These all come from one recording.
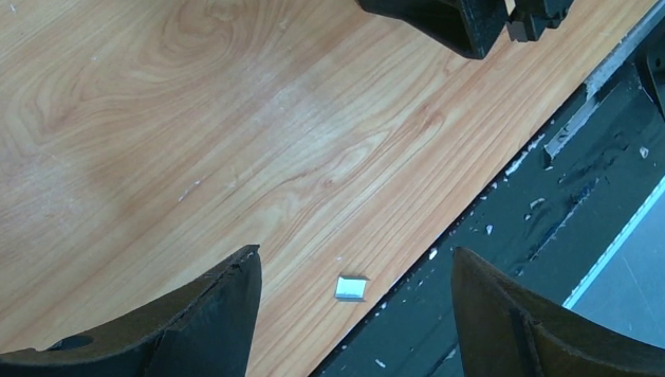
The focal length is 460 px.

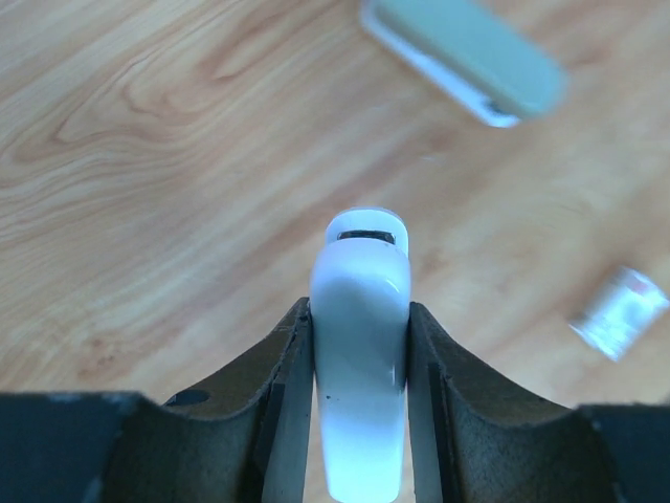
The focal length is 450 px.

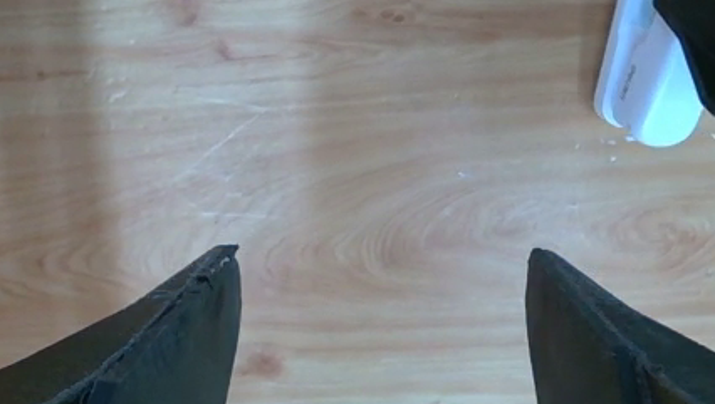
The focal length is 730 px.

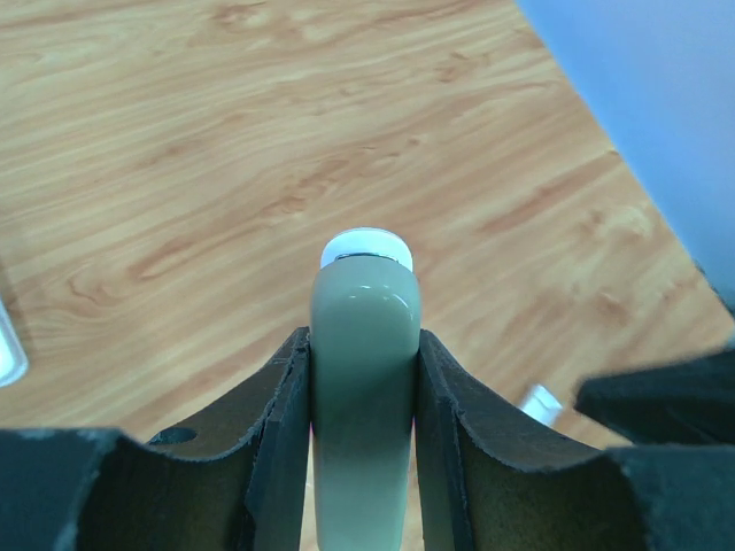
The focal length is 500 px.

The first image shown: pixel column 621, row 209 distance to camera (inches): 13.0
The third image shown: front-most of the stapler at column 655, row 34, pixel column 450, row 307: stapler at column 655, row 34
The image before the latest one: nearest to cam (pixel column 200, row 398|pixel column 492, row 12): pixel column 200, row 398
